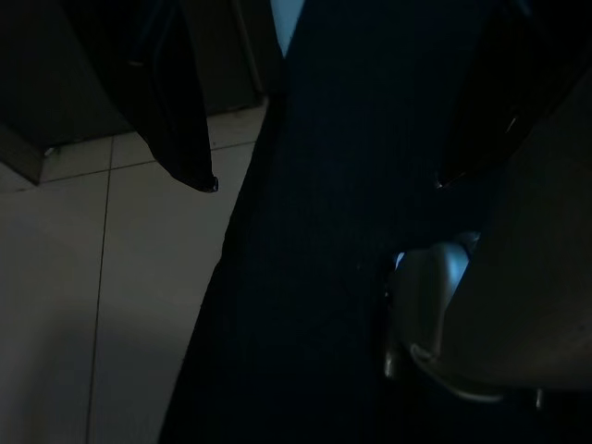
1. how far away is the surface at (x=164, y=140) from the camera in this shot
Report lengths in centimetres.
8.3 cm
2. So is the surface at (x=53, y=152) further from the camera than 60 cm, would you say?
yep
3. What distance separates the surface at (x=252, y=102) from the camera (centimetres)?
83.8 cm
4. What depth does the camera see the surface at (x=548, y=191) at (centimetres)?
14.4 cm
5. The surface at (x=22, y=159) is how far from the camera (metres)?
0.849 m
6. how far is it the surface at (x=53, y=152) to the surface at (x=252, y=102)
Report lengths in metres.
0.472 m
